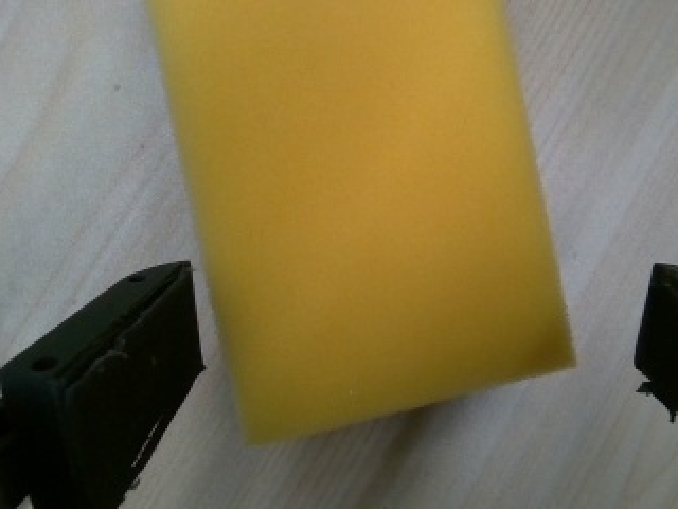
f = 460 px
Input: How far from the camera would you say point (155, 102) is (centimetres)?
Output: Roughly 12.3 cm
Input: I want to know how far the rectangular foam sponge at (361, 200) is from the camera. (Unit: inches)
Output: Roughly 3.6 in
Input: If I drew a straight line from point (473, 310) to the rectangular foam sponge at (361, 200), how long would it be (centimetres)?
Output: Roughly 3.2 cm
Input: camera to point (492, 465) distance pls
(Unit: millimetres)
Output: Roughly 124 mm
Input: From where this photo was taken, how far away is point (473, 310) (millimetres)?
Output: Roughly 92 mm
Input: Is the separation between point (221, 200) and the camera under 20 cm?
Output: Yes
